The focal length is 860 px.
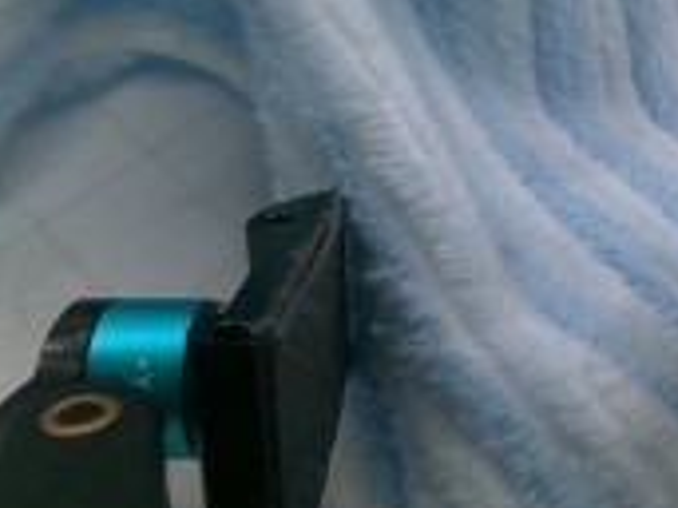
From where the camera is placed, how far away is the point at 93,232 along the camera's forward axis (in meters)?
0.13

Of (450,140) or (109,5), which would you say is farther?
(109,5)

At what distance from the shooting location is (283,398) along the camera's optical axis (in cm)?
7.4

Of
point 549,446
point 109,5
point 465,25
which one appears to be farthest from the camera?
point 109,5

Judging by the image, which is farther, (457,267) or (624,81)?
(624,81)

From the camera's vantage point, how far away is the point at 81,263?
0.415 feet

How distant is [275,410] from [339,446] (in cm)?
2.7

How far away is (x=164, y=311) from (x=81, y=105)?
0.07 m

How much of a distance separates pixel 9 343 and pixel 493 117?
0.07 meters

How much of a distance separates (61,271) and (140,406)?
6.1cm

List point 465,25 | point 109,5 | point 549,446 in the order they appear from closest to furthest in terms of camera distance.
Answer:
point 549,446
point 465,25
point 109,5

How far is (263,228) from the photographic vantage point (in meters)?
0.09

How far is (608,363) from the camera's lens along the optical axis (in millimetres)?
94

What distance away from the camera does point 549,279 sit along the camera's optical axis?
100 mm

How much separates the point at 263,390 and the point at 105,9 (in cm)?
8.9

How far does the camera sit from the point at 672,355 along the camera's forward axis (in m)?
0.10

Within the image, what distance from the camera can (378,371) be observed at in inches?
3.82

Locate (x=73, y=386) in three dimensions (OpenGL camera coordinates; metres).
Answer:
(-0.021, -0.011, -0.073)

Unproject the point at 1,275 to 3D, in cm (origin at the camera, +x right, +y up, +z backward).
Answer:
(-4.5, -0.3, -12.5)

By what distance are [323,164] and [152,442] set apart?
43 millimetres

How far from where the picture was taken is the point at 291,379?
76 millimetres

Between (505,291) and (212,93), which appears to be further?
(212,93)

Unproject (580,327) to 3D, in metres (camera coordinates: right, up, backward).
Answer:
(0.028, -0.008, -0.097)
